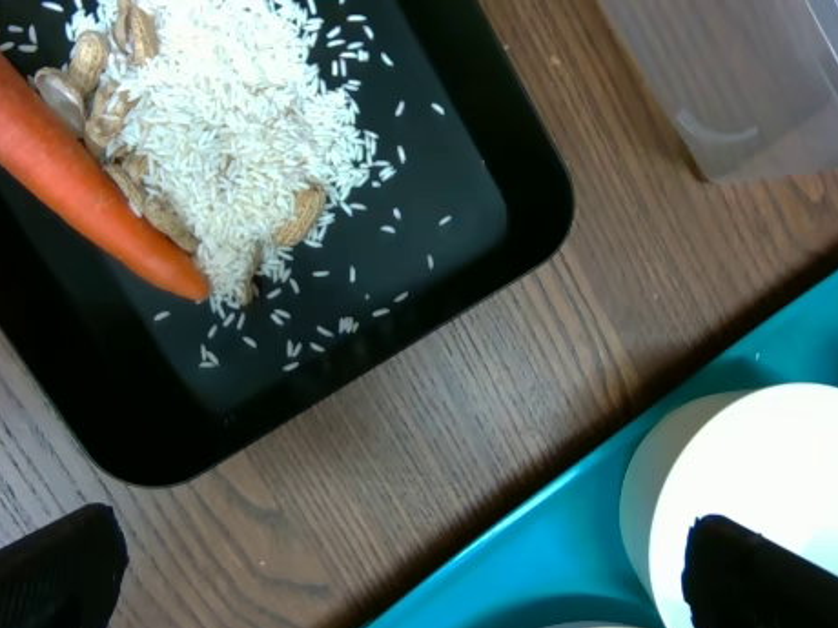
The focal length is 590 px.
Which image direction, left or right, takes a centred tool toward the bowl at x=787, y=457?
Right.

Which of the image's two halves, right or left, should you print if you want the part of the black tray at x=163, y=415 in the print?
Left.

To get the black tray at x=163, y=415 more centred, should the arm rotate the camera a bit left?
Yes.

